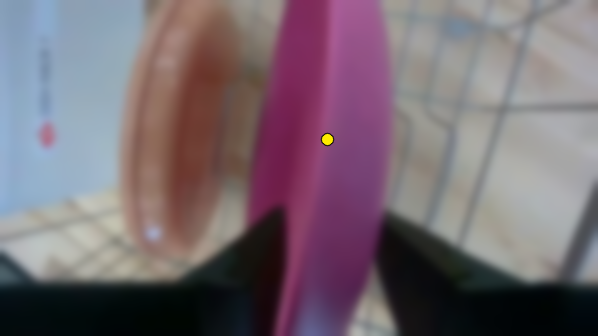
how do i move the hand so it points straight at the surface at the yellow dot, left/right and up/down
Adjust 5 millimeters to the left and 39 millimeters up.

